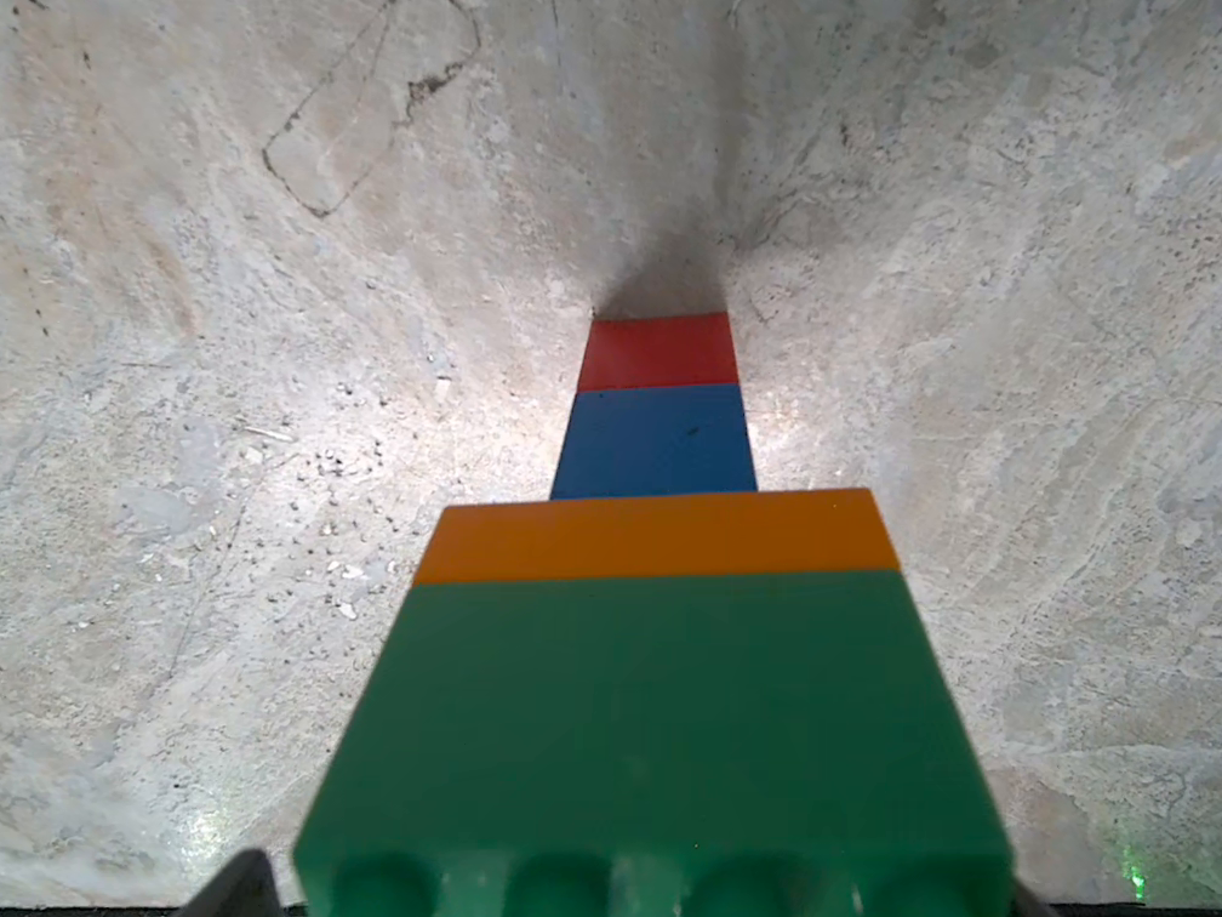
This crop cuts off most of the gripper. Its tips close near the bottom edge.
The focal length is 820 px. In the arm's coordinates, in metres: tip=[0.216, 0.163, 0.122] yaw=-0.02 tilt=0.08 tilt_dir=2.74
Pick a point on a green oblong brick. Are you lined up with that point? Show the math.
Green oblong brick: at (650, 723)
Spot straight below the gripper: (601, 899)
Offset right in the image ≈ 0.004 m
Offset up in the image ≈ 0.028 m
Image right, in the arm's axes = (cos(yaw), sin(yaw)) = (cos(-0.02), sin(-0.02)) = (1.000, -0.020)
Image up, in the arm's axes = (-sin(yaw), cos(yaw)) = (0.020, 1.000)
Move = offset right × image right + offset up × image up = 0.004 × (1.000, -0.020) + 0.028 × (0.020, 1.000) = (0.005, 0.028) m
Target = tip + move = (0.216, 0.163) + (0.005, 0.028) = (0.221, 0.191) m
Distance to move = √(0.005² + 0.028²) = 0.028 m
Lined up (within 0.02 m)? 0.028 ≥ 0.02, so no
